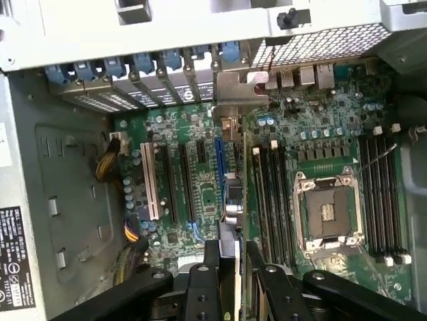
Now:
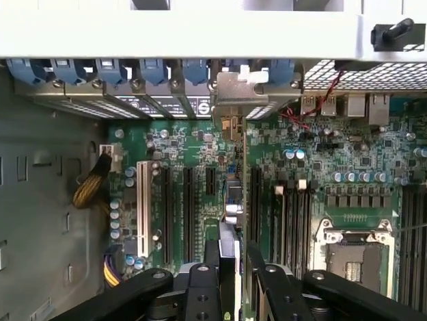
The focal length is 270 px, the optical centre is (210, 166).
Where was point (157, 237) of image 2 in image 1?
[164, 203]
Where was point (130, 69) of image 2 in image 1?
[127, 65]
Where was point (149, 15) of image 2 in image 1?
[137, 26]
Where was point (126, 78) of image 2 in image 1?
[125, 71]
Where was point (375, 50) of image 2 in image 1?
[281, 29]
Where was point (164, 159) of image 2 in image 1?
[162, 140]
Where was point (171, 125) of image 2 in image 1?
[164, 112]
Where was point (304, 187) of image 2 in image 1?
[276, 146]
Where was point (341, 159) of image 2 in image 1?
[305, 121]
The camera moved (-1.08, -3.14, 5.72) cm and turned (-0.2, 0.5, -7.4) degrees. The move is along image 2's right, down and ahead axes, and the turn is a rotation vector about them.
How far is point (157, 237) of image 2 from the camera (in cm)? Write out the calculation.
In image 1: (164, 203)
Lens distortion: small
With the camera's turn undone = (164, 203) rotated by (0.2, -0.5, 7.4) degrees = (157, 196)
Shift in y = 196 - 237 = -41 px
Pixels from centre = 196 - 166 = 30 px
Depth = (focal length · move down - pixels from centre · move ahead) / shift = (270 · (-3.14) - 30 · 5.72) / (-41) = (-847.8 - 171.6) / (-41) = -1019.4 / (-41) = 24.9 cm
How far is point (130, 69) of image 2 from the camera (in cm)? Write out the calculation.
In image 1: (127, 65)
Lens distortion: small
With the camera's turn undone = (127, 65) rotated by (0.2, -0.5, 7.4) degrees = (138, 54)
Shift in y = 54 - 69 = -15 px
Pixels from centre = 54 - 166 = -112 px
Depth = (focal length · move down - pixels from centre · move ahead) / shift = (270 · (-3.14) - (-112) · 5.72) / (-15) = (-847.8 - (-640.64)) / (-15) = -207.16 / (-15) = 13.8 cm
